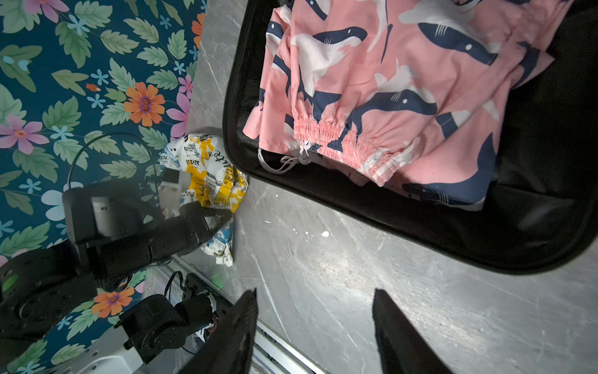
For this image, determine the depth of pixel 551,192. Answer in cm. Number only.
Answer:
16.5
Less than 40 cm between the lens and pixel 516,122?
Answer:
Yes.
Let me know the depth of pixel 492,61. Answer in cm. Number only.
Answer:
16.2
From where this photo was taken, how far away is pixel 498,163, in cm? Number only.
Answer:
20.0
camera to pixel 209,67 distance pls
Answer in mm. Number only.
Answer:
550
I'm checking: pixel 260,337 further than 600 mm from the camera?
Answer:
No.
